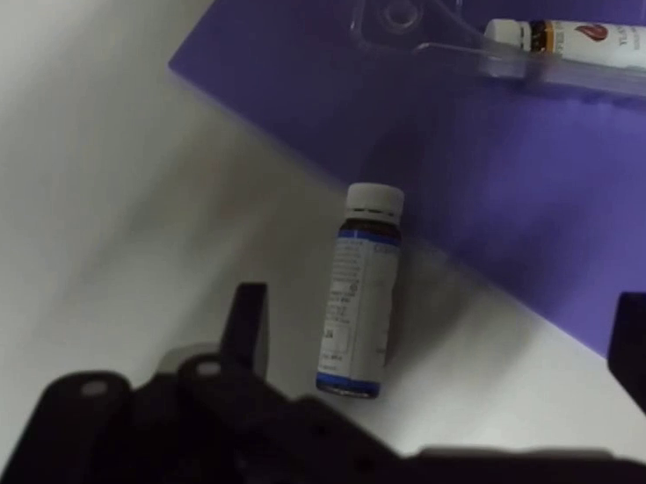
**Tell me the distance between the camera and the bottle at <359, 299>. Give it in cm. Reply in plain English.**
Its depth is about 23.3cm.

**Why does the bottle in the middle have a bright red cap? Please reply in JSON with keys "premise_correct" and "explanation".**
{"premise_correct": false, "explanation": "The cap on the middle bottle is white, not red."}

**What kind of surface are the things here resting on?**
A white surface with a purple sheet

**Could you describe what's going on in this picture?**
A small dark bottle with a white cap and a white label edged in blue lies near the border between a white surface and a purple area. A similar white-capped bottle sits by a clear plastic item at the top right. Dark gripper parts show along the bottom and right edges.

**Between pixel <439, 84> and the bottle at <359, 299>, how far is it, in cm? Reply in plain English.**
Approximately 9.8cm.

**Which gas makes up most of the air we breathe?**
Nitrogen

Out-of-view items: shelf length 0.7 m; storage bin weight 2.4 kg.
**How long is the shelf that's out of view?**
0.7 m

